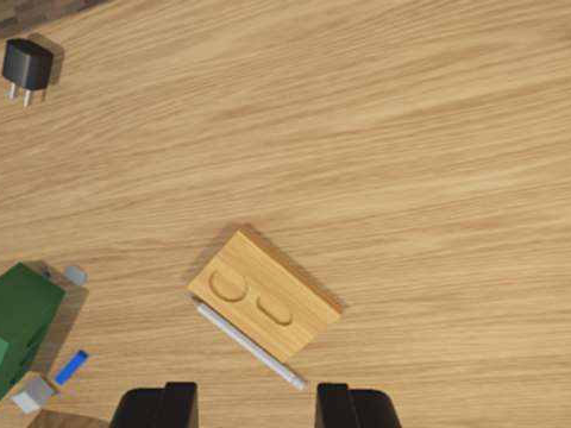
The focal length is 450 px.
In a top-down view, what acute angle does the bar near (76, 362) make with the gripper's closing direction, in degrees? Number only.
51
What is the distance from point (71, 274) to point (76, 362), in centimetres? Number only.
11.1
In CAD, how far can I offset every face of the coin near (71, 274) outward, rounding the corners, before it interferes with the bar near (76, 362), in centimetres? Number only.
8.6
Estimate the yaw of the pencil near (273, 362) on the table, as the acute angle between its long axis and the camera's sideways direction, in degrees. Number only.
39
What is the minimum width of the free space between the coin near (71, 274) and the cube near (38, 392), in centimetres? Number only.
15.3
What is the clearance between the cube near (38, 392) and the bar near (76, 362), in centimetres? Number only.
2.1
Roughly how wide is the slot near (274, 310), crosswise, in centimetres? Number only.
1.9
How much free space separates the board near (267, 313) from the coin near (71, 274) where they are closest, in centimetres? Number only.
11.1
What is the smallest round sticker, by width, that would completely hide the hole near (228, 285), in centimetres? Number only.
3.5
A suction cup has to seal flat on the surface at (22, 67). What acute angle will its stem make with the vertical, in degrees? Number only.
3
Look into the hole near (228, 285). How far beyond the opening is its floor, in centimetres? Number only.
0.5
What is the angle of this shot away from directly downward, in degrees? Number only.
27
